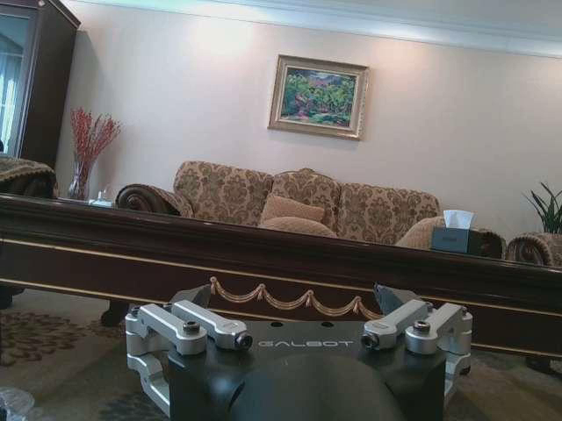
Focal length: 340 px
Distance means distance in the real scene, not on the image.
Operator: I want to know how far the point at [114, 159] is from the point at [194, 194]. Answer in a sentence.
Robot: It's about 0.93 m.
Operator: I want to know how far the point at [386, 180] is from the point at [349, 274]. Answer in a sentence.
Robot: It's about 2.33 m.
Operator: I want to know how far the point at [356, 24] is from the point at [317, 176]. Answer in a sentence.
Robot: It's about 1.47 m.
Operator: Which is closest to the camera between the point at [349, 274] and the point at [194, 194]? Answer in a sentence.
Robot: The closer one is the point at [349, 274].
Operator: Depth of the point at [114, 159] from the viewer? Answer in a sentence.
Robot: I'd estimate 2.98 m.
